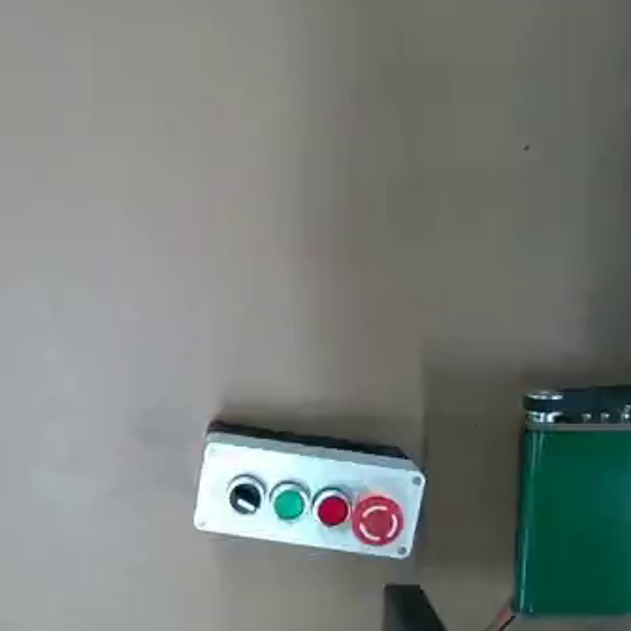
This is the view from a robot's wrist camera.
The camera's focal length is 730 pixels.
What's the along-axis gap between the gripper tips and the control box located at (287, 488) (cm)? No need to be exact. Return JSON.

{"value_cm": 39}

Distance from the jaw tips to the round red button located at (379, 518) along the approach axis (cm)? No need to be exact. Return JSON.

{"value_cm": 37}

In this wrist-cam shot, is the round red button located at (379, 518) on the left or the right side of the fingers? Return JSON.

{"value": "right"}

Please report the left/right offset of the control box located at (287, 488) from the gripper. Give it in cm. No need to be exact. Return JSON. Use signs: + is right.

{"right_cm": 6}

